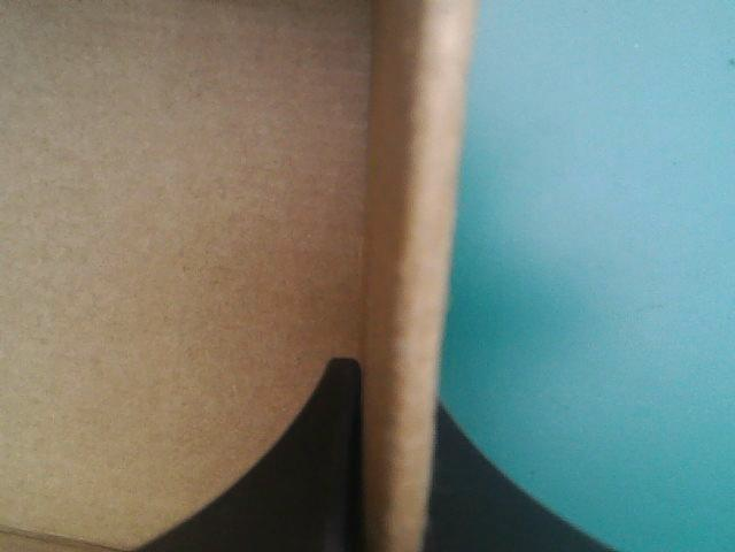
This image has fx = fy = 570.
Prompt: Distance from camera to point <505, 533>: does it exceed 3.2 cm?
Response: yes

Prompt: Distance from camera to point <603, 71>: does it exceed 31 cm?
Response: no

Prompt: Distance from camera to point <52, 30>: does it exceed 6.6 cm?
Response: yes

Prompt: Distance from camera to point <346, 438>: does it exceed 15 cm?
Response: no

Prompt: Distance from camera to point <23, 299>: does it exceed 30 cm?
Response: no

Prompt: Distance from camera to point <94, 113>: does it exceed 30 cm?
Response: no

